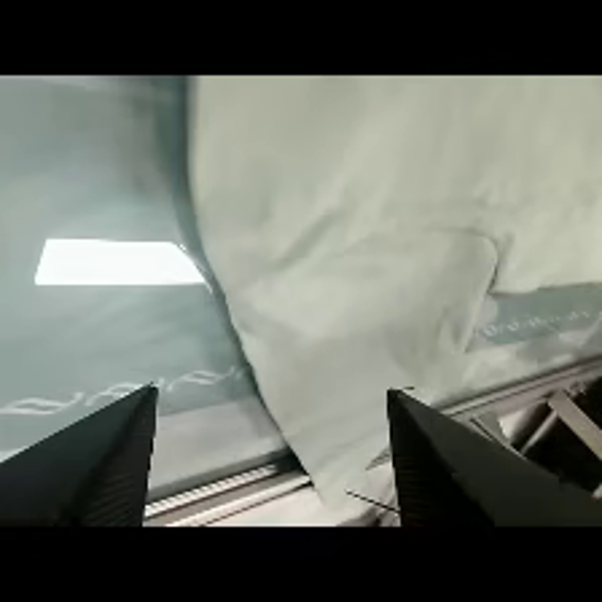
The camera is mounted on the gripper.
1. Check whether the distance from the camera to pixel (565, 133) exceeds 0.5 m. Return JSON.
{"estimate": false}
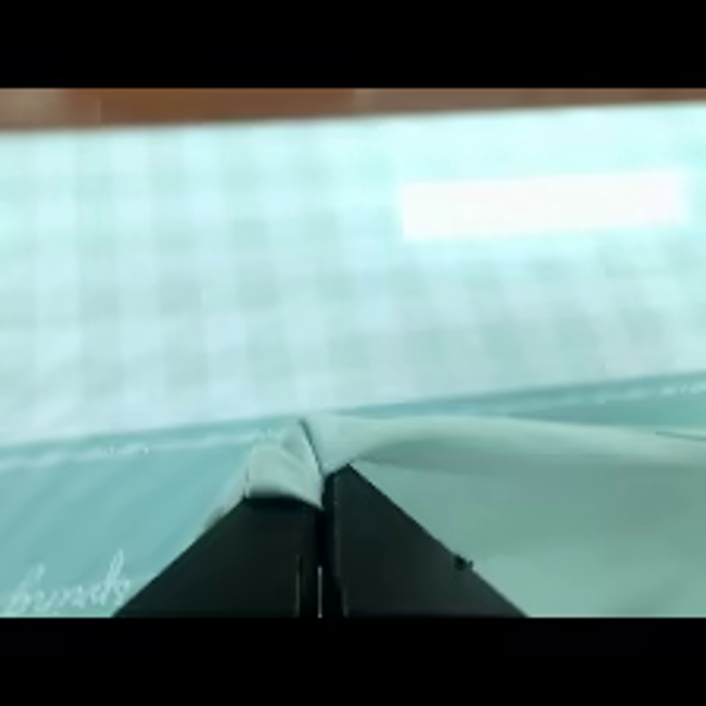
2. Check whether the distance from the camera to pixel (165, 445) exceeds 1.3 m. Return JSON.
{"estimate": false}
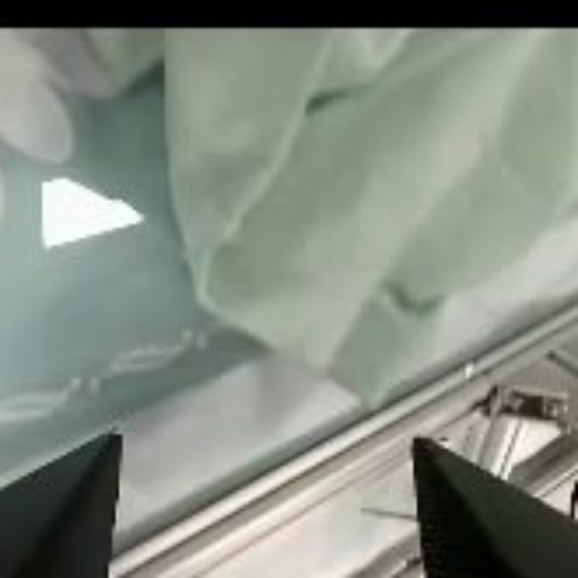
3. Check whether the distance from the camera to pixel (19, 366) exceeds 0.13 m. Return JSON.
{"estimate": true}
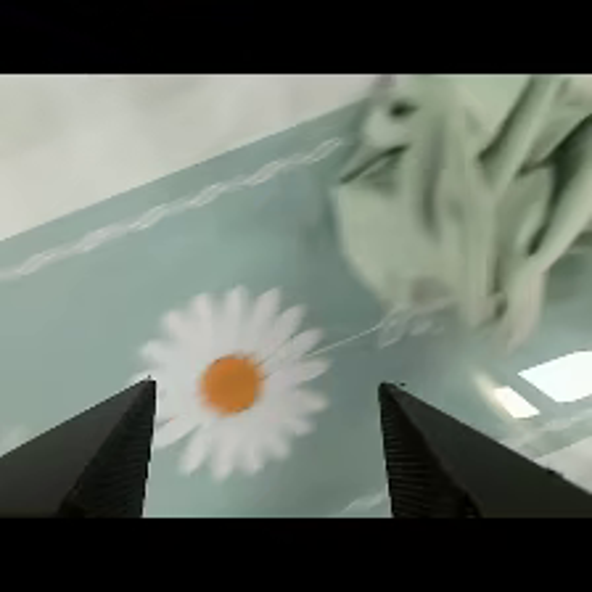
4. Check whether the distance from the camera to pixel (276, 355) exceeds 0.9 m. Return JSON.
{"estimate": false}
